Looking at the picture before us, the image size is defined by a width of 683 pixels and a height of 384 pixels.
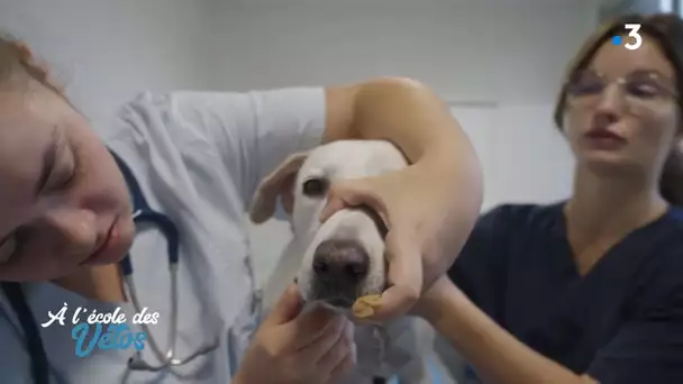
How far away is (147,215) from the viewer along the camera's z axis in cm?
71

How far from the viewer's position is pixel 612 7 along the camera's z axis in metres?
1.80

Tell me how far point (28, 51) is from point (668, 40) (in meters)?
0.78

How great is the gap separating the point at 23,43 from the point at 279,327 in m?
0.33

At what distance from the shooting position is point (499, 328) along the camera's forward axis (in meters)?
0.82

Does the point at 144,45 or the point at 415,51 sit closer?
the point at 144,45

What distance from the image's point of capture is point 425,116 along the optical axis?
0.67 metres

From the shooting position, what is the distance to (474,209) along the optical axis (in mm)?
585

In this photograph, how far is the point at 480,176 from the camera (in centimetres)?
61

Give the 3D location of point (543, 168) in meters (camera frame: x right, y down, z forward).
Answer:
(0.58, -0.07, 2.01)

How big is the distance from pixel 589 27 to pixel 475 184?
1516 millimetres

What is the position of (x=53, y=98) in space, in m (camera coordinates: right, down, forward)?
(-0.22, -0.07, 0.54)

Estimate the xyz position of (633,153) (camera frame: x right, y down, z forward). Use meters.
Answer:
(0.37, -0.05, 0.90)

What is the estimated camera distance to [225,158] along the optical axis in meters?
0.78

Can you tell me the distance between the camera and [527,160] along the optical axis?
2.01 meters

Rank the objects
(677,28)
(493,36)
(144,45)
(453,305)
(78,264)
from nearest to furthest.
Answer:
(78,264) → (453,305) → (677,28) → (144,45) → (493,36)

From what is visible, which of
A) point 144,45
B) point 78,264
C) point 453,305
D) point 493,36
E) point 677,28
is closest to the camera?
point 78,264

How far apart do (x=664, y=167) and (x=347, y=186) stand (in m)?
0.69

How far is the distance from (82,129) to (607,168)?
0.65 m

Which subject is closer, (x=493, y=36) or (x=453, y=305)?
(x=453, y=305)

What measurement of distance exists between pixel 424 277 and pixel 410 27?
164cm

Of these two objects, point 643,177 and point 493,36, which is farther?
point 493,36

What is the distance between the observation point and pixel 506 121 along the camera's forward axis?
203cm
